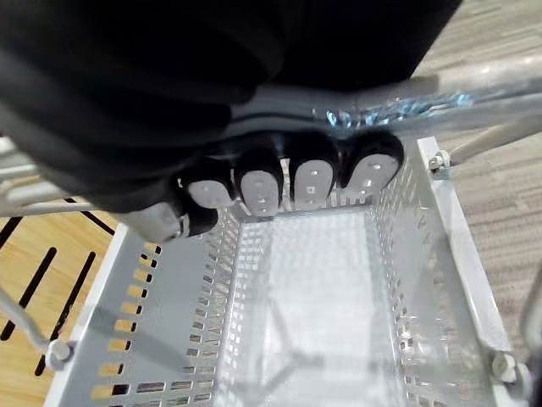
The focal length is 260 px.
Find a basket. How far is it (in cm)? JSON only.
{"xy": [332, 279], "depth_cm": 34.7}
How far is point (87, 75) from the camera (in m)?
0.044
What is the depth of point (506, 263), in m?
0.581
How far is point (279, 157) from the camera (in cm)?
8.2
